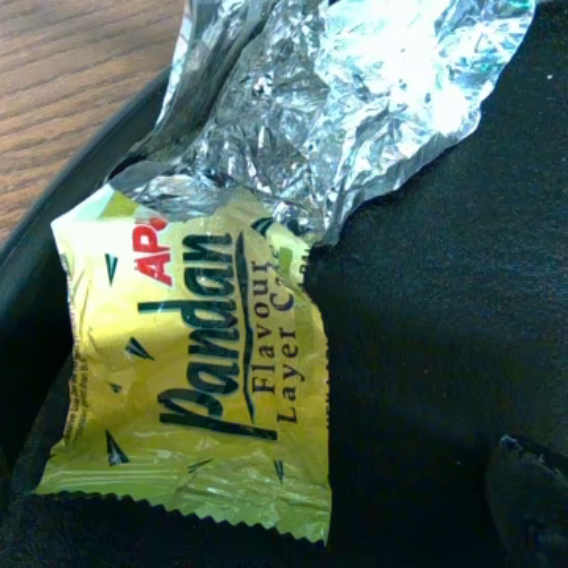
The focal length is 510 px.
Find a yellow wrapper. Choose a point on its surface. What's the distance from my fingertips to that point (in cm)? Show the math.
Where the fingertips would meet: at (244, 466), depth ≈ 9.5 cm
Yellow wrapper: at (194, 433), depth ≈ 8.7 cm
Ahead = object depth − fingertip depth = 8.7 − 9.5 = -0.8 cm
Right of the fingertips ≈ -0.8 cm
Down from the fingertips ≈ -0.9 cm
Straight-line distance = √(ahead² + right² + down²) = √((-0.8)² + (-0.8)² + (-0.9)²) = 1.4 cm
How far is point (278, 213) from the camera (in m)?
0.091
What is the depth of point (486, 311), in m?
0.107
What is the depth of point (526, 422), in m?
0.100
